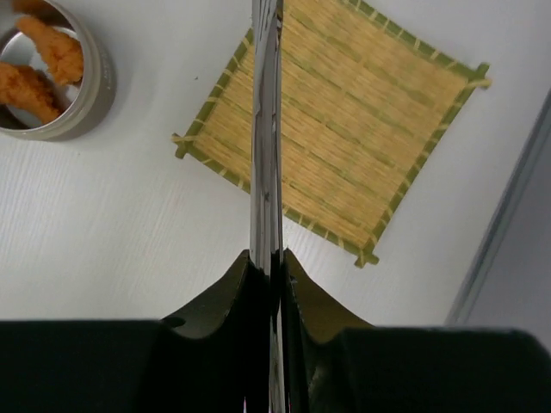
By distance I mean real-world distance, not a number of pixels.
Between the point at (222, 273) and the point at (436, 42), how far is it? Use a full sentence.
The real-world distance between the point at (436, 42) and the point at (222, 273) is approximately 31 cm.

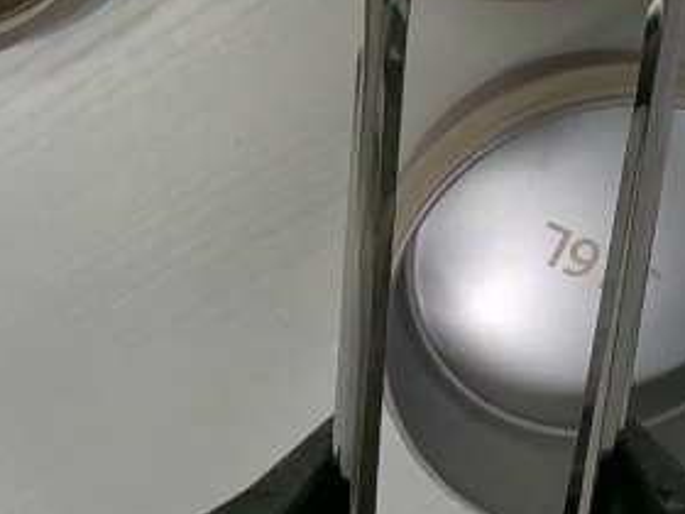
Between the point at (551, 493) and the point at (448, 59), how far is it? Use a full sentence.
The real-world distance between the point at (448, 59) and the point at (551, 493) is approximately 11 cm.

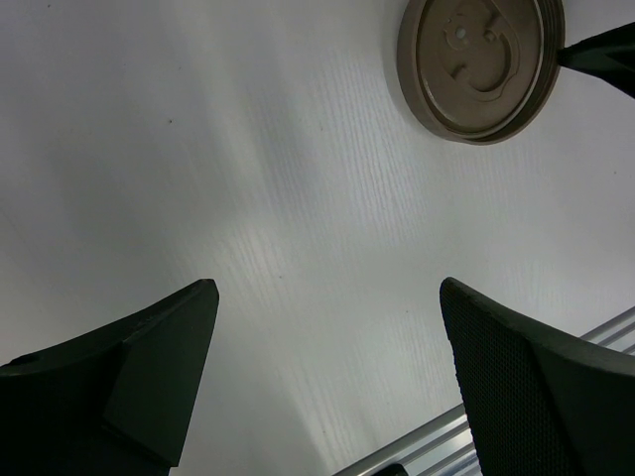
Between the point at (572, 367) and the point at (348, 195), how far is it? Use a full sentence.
The real-world distance between the point at (348, 195) and the point at (572, 367) is approximately 19 cm.

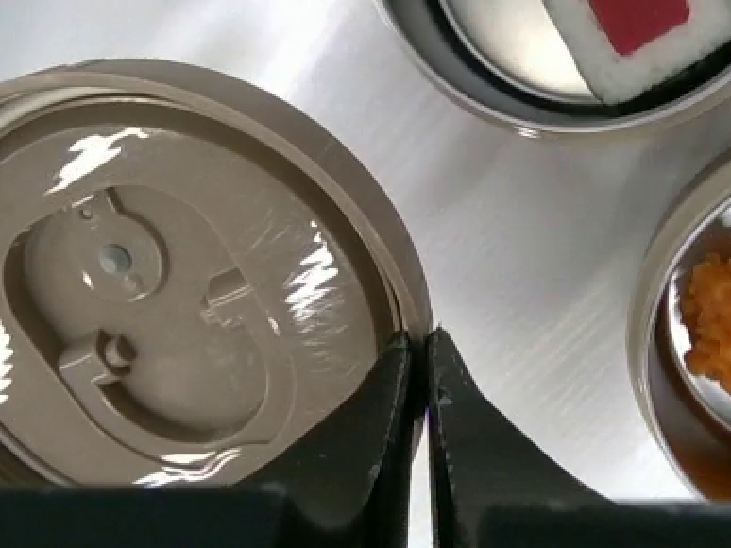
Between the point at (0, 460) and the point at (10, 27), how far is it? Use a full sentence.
The real-world distance between the point at (10, 27) and the point at (0, 460) is approximately 19 cm.

